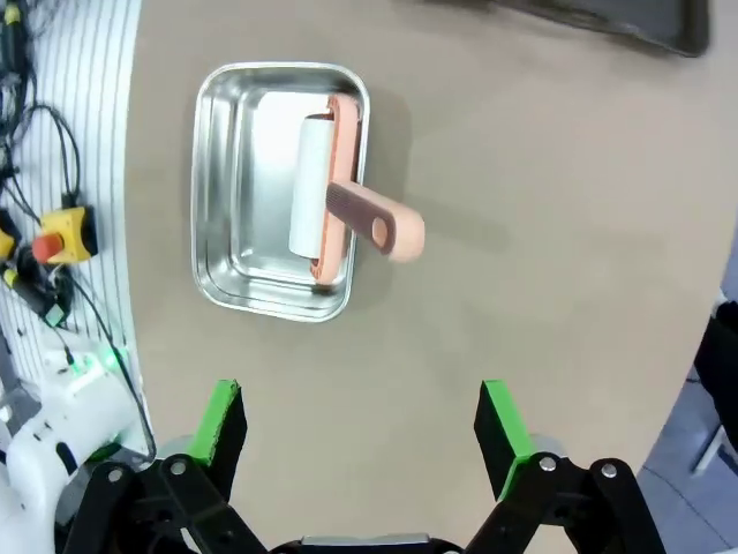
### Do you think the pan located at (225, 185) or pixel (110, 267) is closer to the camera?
pan located at (225, 185)

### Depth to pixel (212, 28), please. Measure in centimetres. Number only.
30.0

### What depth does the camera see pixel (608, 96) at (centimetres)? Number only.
27.7

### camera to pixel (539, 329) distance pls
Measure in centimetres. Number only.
34.5

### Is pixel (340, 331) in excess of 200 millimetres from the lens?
Yes

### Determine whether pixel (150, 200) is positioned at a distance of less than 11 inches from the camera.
No

